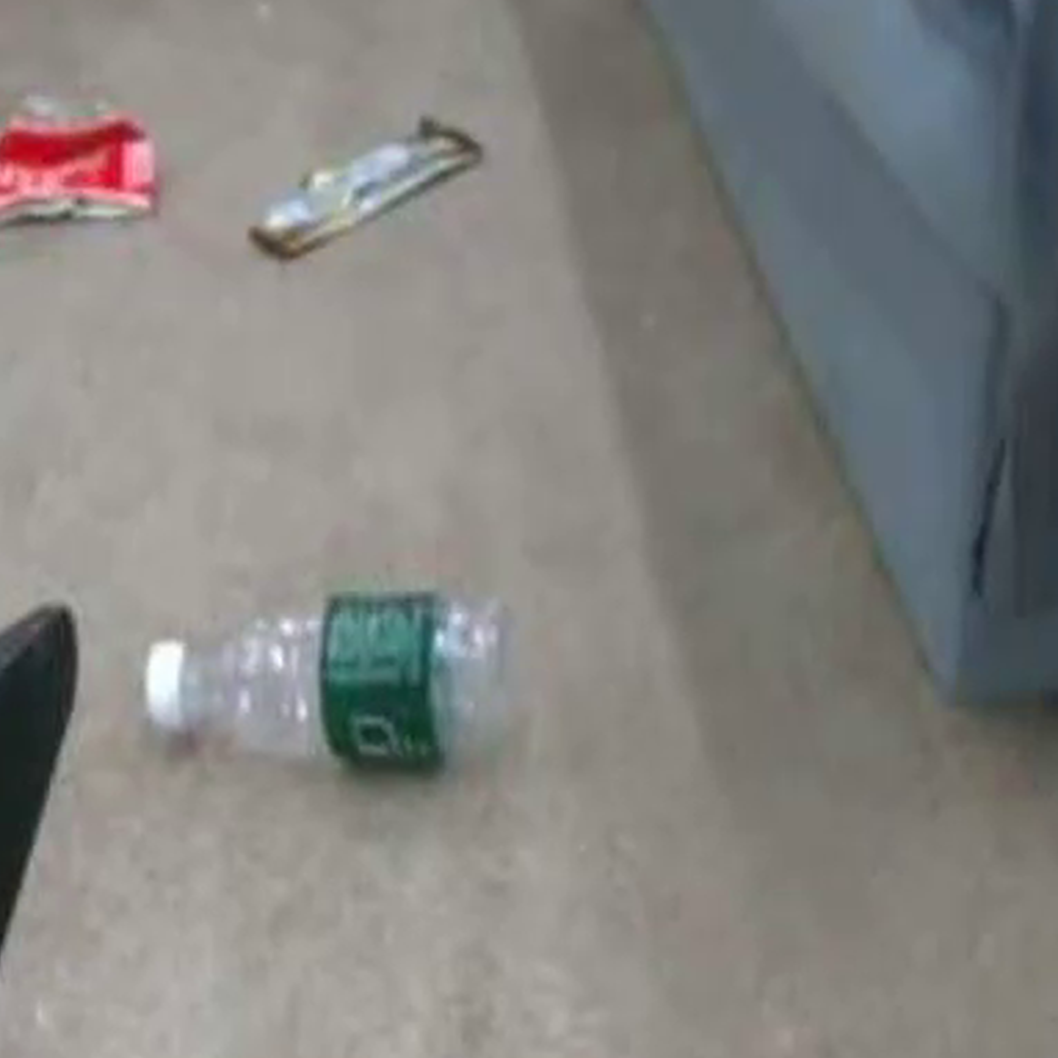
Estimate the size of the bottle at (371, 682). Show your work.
True size ~ 17.5 cm
Edges: (147, 682), (504, 682)
Apparent size = 504 - 147 = 357 px
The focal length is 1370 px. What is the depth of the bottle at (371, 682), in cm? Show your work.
Distance = focal length * true size / apparent size = 1370 * 17.5 / 357 = 67.2 cm
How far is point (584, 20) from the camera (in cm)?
138.1
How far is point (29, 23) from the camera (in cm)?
150.2
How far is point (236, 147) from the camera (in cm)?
121.5
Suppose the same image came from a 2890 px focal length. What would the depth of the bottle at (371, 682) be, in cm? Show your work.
Distance = focal length * true size / apparent size = 2890 * 17.5 / 357 = 141.7 cm
